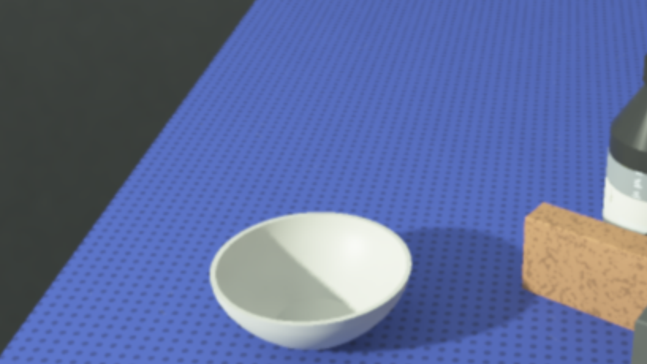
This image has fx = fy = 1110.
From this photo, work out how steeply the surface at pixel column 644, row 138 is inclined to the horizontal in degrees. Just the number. 58
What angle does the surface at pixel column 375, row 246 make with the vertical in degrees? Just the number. 27
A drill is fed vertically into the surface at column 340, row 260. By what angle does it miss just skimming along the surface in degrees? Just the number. 42
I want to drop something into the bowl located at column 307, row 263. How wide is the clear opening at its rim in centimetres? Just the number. 11
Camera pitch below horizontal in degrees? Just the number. 29
